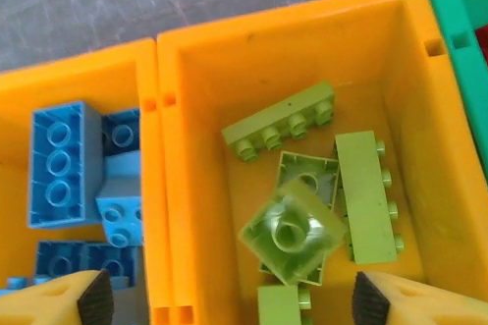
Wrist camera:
**Question:** If the small blue lego at pixel (67, 148) and the lime green brick at pixel (290, 118) were packed into a tray keeping their left-to-right order from the photo, which end would the lime green brick at pixel (290, 118) go in, right or left?
**Answer:** right

**Question:** From the camera's view, which side of the small blue lego at pixel (67, 148) should you push, left or right, to slide it toward the lime green brick at pixel (290, 118)?
**Answer:** left

**Question:** With col = int(2 * x / width), which index would the lime-filled bin at pixel (370, 40) get, column 0 or column 1?
**Answer:** column 1

